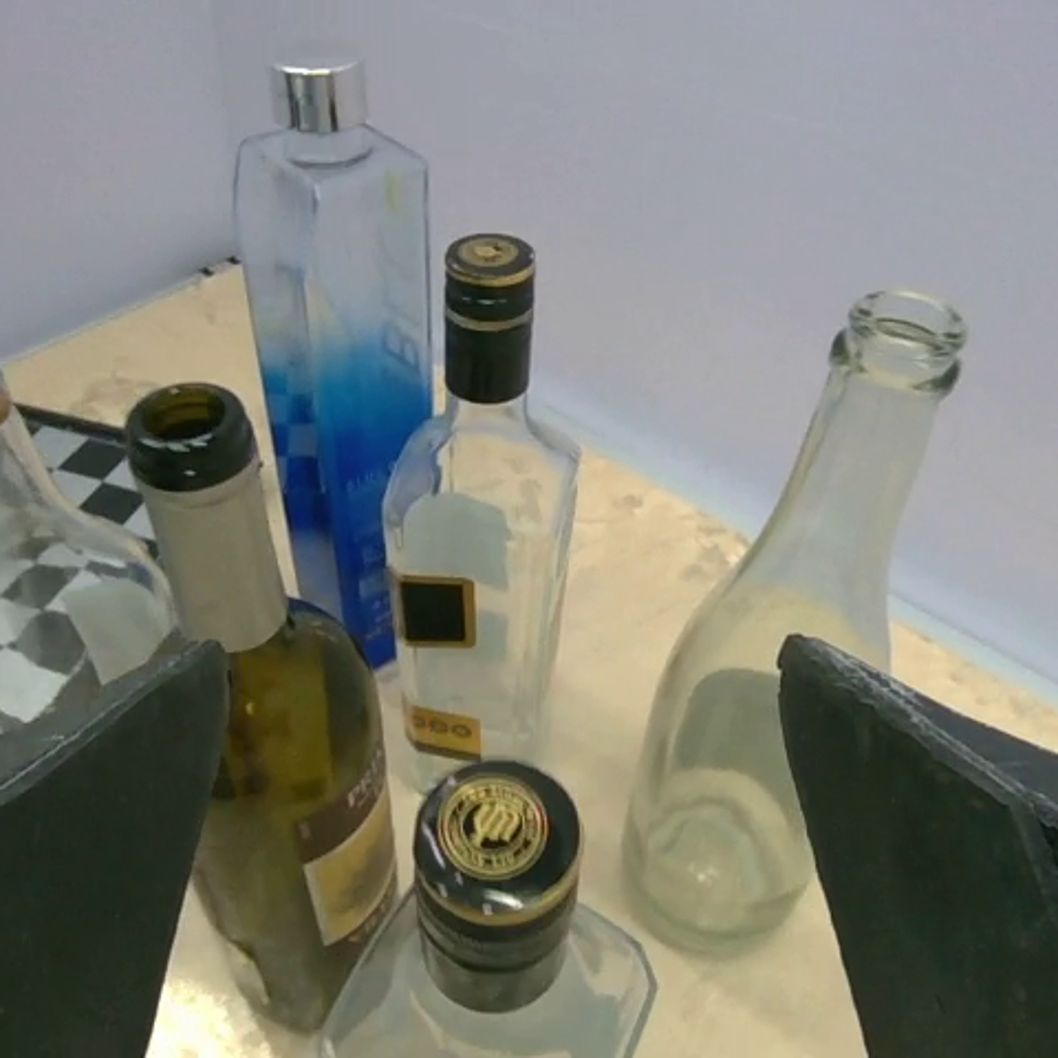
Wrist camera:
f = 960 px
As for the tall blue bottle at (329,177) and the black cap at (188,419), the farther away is the tall blue bottle.
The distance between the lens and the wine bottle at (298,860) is 29 cm.
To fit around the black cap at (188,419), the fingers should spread 3 cm.
